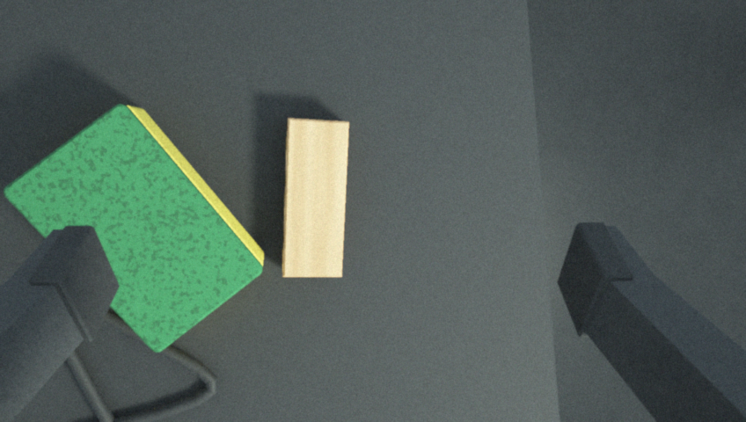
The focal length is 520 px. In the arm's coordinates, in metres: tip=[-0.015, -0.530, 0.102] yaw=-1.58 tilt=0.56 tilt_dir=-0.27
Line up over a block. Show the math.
Block: pixel (314, 198)
Spot straight below the gripper: (309, 199)
Offset right in the picture ≈ 0.002 m
Offset up in the picture ≈ 0.000 m
Picture right, in the arm's axes = (cos(yaw), sin(yaw)) = (cos(-1.58), sin(-1.58)) = (-0.009, -1.000)
Picture up, in the arm's axes = (-sin(yaw), cos(yaw)) = (1.000, -0.009)
Move = offset right × picture right + offset up × picture up = 0.002 × (-0.009, -1.000) + 0.000 × (1.000, -0.009) = (0.000, -0.002) m
Goal = tip + move = (-0.015, -0.530) + (0.000, -0.002) = (-0.015, -0.532) m
Length of the move = √(0.000² + (-0.002)²) = 0.002 m
Lined up before the move (within 0.02 m)? 0.002 < 0.02, so yes
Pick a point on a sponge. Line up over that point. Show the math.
Sponge: pixel (142, 221)
Spot straight below the gripper: (309, 199)
Offset right in the picture ≈ -0.066 m
Offset up in the picture ≈ -0.007 m
Picture right, in the arm's axes = (cos(yaw), sin(yaw)) = (cos(-1.58), sin(-1.58)) = (-0.009, -1.000)
Picture up, in the arm's axes = (-sin(yaw), cos(yaw)) = (1.000, -0.009)
Move = offset right × picture right + offset up × picture up = -0.066 × (-0.009, -1.000) + (-0.007) × (1.000, -0.009) = (-0.006, 0.066) m
Goal = tip + move = (-0.015, -0.530) + (-0.006, 0.066) = (-0.021, -0.464) m
Length of the move = √((-0.006)² + 0.066²) = 0.066 m
Lined up before the move (within 0.02 m)? 0.066 ≥ 0.02, so no
